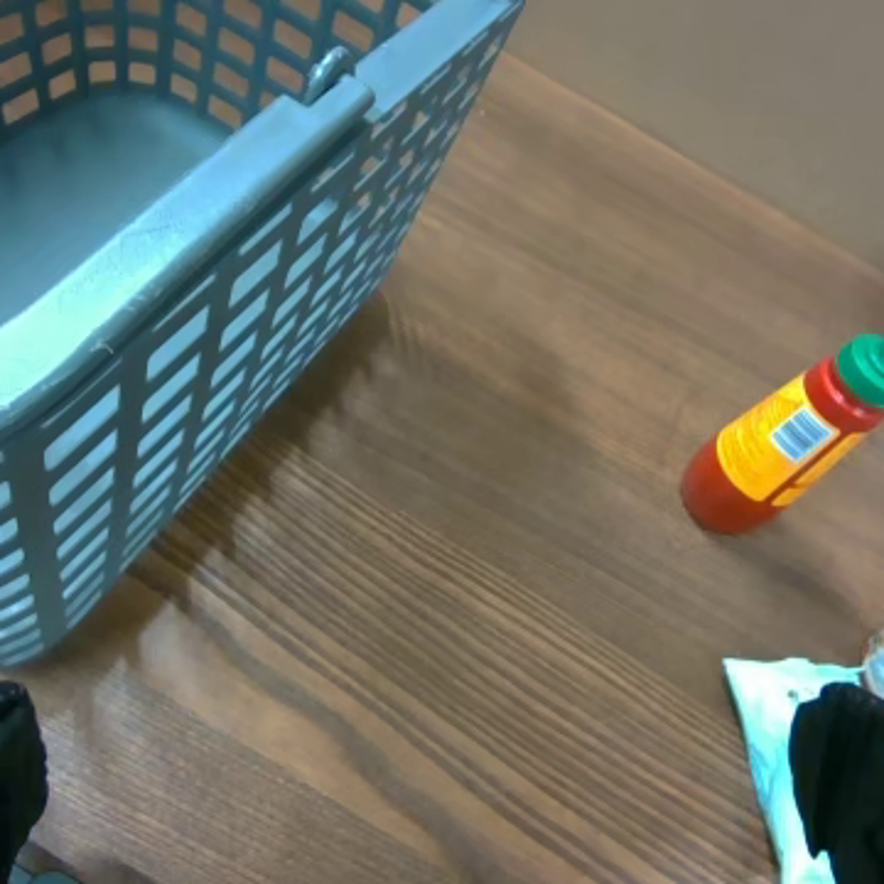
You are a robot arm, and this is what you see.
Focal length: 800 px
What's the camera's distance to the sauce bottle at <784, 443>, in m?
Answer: Around 0.446 m
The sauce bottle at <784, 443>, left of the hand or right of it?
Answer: Right
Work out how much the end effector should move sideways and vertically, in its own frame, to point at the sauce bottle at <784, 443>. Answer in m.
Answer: Right by 0.198 m / down by 0.124 m
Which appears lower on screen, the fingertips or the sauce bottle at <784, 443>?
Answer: The fingertips
